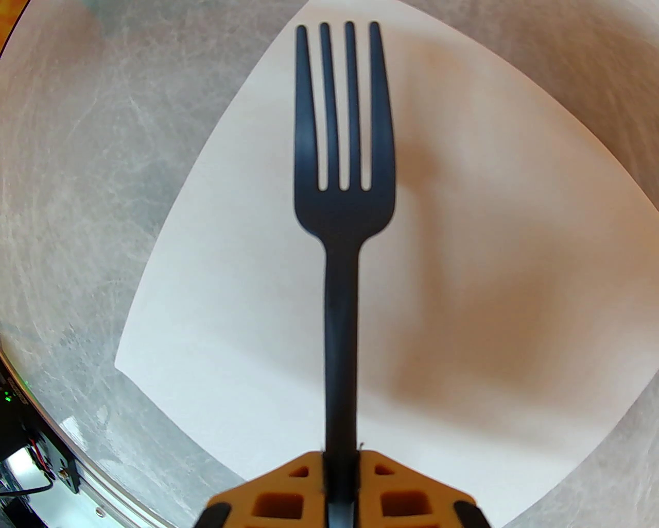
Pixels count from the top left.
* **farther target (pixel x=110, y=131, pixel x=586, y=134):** pixel x=110, y=131
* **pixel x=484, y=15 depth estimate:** 84 mm
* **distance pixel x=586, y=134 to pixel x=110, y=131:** 198 mm
